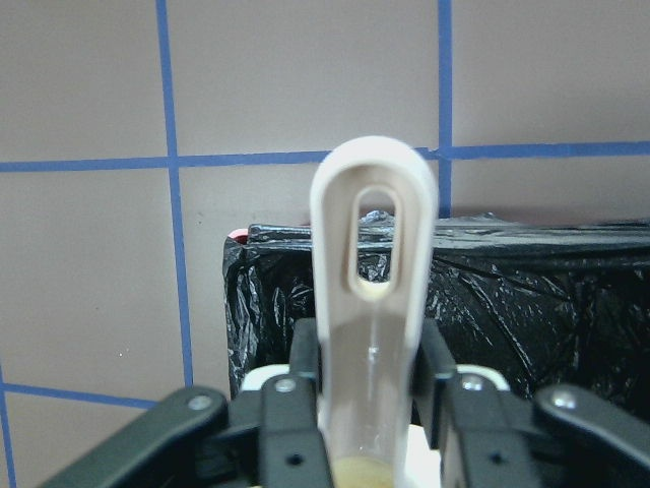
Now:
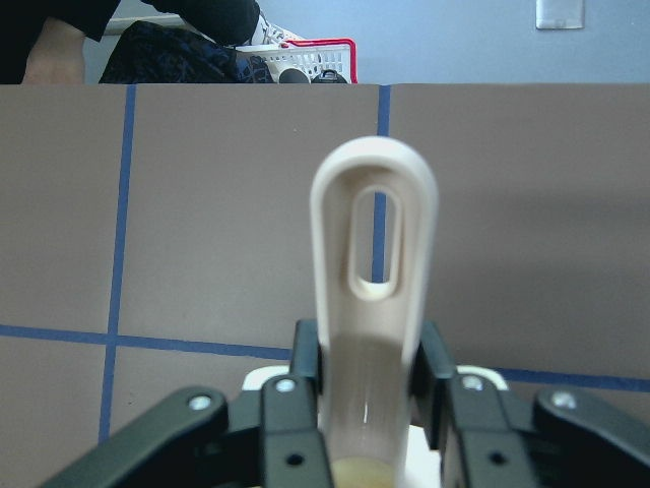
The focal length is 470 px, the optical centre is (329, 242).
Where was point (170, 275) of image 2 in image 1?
[220, 88]
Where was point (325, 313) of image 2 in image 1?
moved
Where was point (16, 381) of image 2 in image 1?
[92, 214]
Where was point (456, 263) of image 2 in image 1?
[532, 29]
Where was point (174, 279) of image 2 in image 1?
[225, 92]
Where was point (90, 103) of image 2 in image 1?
out of view
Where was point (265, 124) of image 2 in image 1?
out of view
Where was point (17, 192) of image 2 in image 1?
[57, 25]
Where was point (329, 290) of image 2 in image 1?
moved
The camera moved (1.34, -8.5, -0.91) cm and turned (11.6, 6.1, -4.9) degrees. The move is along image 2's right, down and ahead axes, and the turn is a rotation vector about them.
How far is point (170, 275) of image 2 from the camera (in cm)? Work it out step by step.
Match in image 1: (220, 88)
Lens distortion: small
Without the rotation = (220, 88) rotated by (-11.6, -6.1, 4.9) degrees = (182, 175)
Parallax in y = 175 - 275 = -100 px
Pixels from centre = 175 - 242 = -67 px
Depth = (focal length * move down - pixels from centre * move ahead) / parallax = (470 * (-8.5) - (-67) * (-0.91)) / (-100) = (-3995 - 60.97) / (-100) = -4055.97 / (-100) = 40.6 cm
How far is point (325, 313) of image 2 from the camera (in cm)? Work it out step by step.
Match in image 1: it moved, so can't triangulate
Estimated depth ~ 13.4 cm
